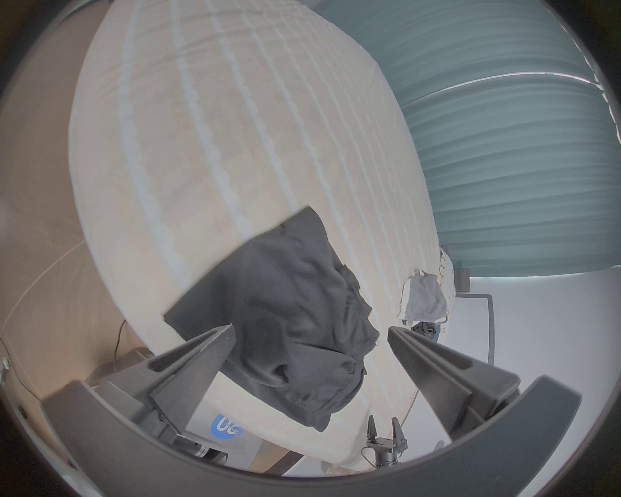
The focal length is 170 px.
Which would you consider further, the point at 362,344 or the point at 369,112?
the point at 369,112

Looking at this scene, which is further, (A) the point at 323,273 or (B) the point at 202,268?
(A) the point at 323,273

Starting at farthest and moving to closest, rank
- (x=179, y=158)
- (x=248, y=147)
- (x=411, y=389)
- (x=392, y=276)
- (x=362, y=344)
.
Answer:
(x=411, y=389)
(x=392, y=276)
(x=362, y=344)
(x=248, y=147)
(x=179, y=158)

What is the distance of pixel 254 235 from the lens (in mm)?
177

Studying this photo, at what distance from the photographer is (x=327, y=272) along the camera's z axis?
0.710ft

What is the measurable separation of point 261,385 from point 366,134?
0.557 m

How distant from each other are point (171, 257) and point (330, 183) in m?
0.242

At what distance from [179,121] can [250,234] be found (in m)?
0.147

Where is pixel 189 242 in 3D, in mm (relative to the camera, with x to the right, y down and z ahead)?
(-110, -6, 132)

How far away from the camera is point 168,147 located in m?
0.116

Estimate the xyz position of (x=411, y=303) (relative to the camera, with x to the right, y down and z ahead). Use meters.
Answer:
(0.316, 0.171, 0.457)

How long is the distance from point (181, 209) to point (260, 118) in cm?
15.7

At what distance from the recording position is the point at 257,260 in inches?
6.59

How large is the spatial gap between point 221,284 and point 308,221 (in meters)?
0.127

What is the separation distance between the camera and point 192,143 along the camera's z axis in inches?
5.20

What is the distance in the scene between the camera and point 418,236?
0.642m

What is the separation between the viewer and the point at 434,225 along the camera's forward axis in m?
1.027

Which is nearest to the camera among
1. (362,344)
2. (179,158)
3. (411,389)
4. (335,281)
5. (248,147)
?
(179,158)

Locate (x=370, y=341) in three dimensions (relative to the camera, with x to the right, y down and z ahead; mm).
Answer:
(124, 189, 304)

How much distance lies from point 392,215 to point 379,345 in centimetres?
34.9

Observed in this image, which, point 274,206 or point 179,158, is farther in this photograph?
point 274,206

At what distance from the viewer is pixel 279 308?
18.1 centimetres

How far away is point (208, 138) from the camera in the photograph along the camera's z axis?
143mm
